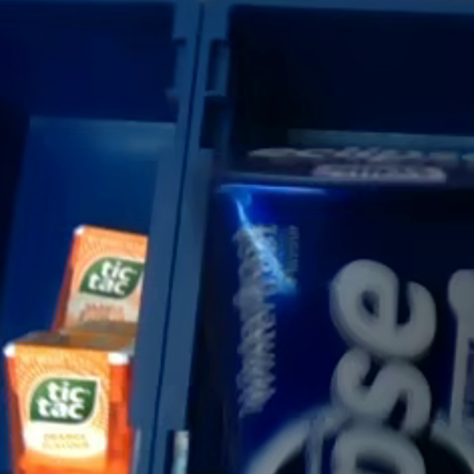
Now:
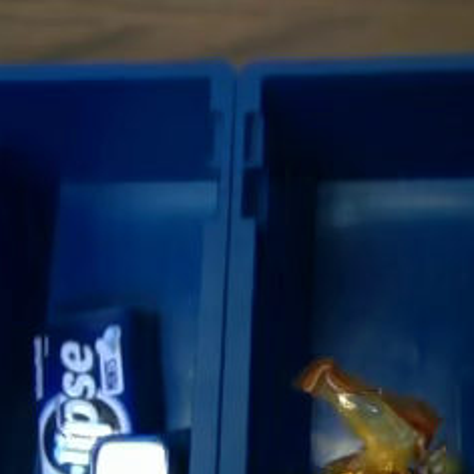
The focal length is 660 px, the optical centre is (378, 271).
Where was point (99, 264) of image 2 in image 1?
hidden
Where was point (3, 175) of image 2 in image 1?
[264, 113]
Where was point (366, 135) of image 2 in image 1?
out of view
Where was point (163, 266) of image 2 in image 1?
hidden
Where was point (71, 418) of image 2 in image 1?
hidden
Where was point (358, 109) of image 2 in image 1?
out of view
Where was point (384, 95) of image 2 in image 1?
out of view
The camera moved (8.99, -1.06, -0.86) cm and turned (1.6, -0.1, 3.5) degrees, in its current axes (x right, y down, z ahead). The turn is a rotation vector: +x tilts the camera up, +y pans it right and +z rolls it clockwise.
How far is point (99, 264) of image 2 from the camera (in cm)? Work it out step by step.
In image 1: hidden, so can't triangulate
Estimated depth ~ 25.5 cm
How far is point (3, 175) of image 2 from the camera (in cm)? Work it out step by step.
In image 1: (264, 113)
Lens distortion: small
With the camera's turn undone = (264, 113) rotated by (-1.6, 0.1, -3.5) degrees = (257, 140)
Disparity in x = 257 - 3 = 254 px
Pixels from centre = 257 - 378 = -121 px
Depth = (focal length * move right - pixels from centre * move ahead) / disparity = (660 * 8.99 - (-121) * (-0.86)) / 254 = (5933.4 - 104.06) / 254 = 5829.34 / 254 = 23.0 cm
